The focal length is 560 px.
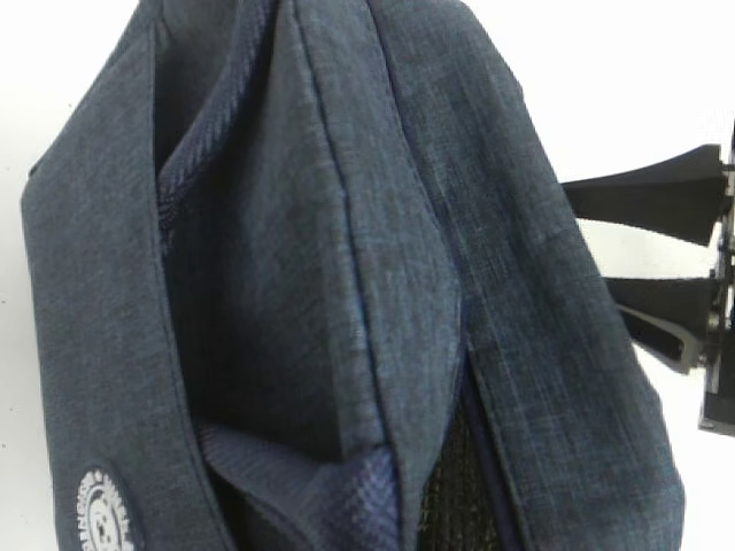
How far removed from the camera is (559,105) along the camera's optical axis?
516 millimetres

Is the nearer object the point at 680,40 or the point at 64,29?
the point at 64,29

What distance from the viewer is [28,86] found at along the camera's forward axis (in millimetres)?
344

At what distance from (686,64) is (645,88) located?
0.303ft

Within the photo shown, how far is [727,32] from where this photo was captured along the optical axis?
0.702 metres

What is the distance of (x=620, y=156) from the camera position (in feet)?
1.708

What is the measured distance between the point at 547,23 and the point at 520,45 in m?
0.055

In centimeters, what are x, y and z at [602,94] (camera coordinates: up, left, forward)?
(15.6, -22.5, 54.7)

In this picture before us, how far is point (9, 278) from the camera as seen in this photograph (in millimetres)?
299

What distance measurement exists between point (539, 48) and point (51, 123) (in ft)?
1.370

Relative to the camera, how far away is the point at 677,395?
433mm

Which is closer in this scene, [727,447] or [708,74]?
[727,447]

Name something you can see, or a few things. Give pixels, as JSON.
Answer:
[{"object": "round white printed emblem", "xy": [100, 511]}]

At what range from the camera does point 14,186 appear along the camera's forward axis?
1.041 ft

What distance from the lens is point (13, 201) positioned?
314mm

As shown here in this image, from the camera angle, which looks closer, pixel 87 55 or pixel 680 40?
pixel 87 55

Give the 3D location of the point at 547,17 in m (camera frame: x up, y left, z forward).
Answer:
(0.235, -0.176, 0.559)

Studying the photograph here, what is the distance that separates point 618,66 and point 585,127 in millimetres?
110
